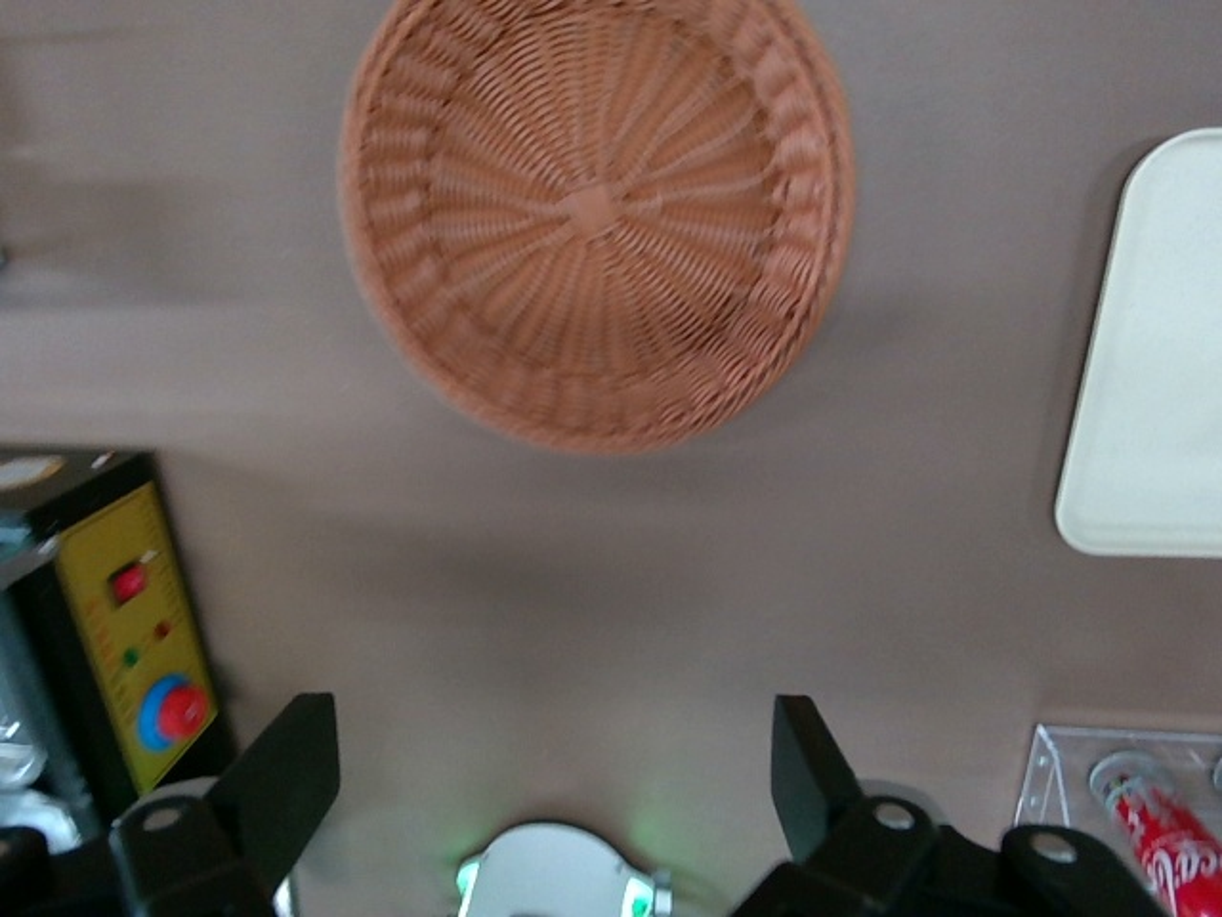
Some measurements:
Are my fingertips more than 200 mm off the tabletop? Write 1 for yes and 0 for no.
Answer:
1
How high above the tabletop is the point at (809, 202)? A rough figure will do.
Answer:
Its height is 43 mm.
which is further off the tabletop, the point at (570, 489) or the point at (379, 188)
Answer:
It's the point at (379, 188).
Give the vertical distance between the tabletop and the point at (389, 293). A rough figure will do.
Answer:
It's 52 mm up.
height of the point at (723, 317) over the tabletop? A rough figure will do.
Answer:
Its height is 16 mm.
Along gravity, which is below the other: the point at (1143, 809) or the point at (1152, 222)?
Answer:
It's the point at (1152, 222).
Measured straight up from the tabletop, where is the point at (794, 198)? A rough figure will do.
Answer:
It's 33 mm up.
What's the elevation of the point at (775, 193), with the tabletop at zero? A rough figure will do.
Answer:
Its height is 25 mm.
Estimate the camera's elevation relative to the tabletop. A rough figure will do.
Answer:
The camera is at 494 mm.
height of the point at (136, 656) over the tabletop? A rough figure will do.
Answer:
It's 78 mm up.
